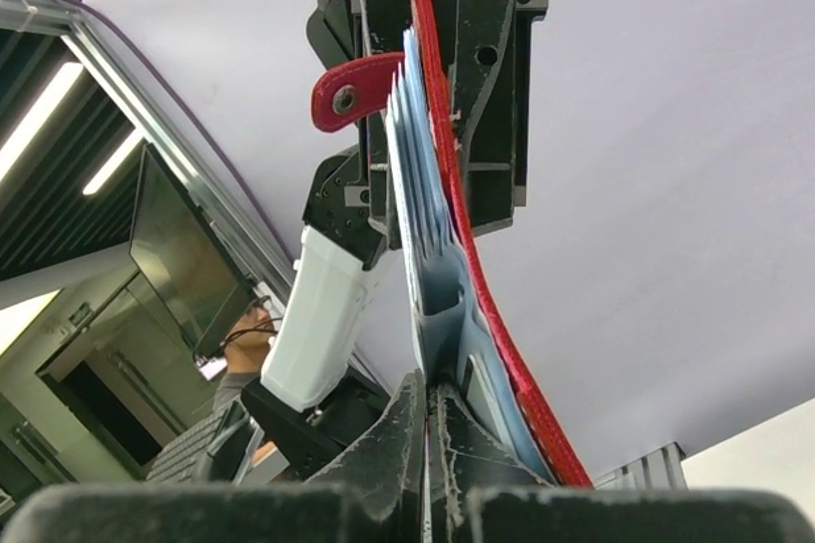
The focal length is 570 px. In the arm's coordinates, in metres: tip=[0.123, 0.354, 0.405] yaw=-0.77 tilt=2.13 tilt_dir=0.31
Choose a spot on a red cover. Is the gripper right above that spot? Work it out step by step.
Red cover: pixel (497, 336)
Going straight down, the gripper lands: below the image
Error right in the image ≈ 0.022 m
Error up in the image ≈ -0.011 m (measured in the arm's xy plane; from this camera angle, the point appears above the landing spot)
Image right, in the arm's axes = (cos(yaw), sin(yaw)) = (cos(-0.77), sin(-0.77)) = (0.718, -0.696)
Image up, in the arm's axes = (-sin(yaw), cos(yaw)) = (0.696, 0.718)
Move = error right × image right + error up × image up = 0.022 × (0.718, -0.696) + (-0.011) × (0.696, 0.718) = (0.008, -0.023) m
Target = tip + move = (0.123, 0.354) + (0.008, -0.023) = (0.131, 0.331) m
Length of the move = √(0.008² + (-0.023)²) = 0.024 m
Lined up (within 0.02 m)? 0.024 ≥ 0.02, so no
